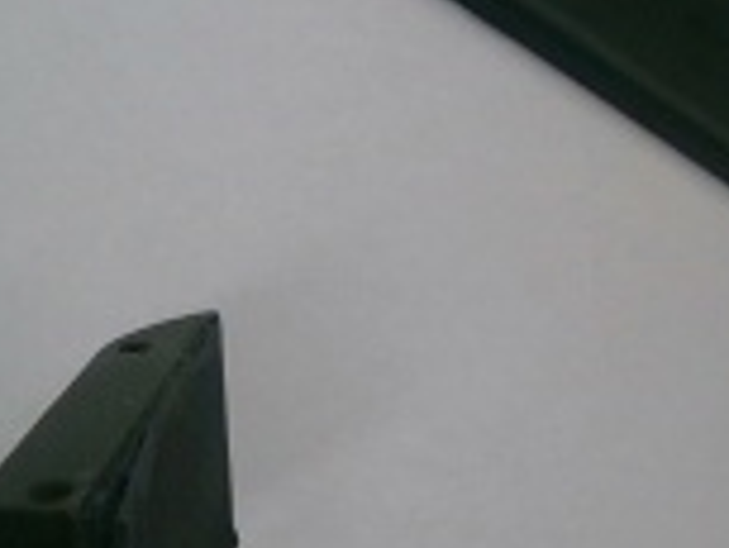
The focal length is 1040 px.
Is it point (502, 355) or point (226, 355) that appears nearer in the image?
point (226, 355)

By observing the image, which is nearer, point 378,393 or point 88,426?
point 88,426

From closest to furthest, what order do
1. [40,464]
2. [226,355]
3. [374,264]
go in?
[40,464] < [226,355] < [374,264]

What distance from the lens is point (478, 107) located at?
232 mm

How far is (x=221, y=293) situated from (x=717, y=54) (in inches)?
6.11

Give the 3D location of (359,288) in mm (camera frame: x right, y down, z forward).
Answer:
(-1, 3, 193)

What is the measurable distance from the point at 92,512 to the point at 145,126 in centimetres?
13.1

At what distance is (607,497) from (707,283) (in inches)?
2.64

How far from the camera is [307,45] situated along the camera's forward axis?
0.220m

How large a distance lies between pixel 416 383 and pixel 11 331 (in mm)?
69

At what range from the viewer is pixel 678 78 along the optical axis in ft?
0.830

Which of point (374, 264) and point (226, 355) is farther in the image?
point (374, 264)

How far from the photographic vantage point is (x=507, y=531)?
0.179 m

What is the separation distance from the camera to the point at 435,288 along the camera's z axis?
0.200 meters

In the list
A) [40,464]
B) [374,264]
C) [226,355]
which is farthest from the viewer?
[374,264]

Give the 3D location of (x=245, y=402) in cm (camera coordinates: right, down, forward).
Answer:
(-1.9, 2.2, 17.2)

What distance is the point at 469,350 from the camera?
0.196 metres

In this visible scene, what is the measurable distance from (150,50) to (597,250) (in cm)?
10.1

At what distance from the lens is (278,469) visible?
16.8 centimetres

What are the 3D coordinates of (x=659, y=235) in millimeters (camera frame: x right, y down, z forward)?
(68, -8, 236)

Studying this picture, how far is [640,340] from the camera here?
0.711 feet

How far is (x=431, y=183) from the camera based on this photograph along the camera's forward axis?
0.214 metres

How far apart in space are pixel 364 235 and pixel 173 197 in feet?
0.120
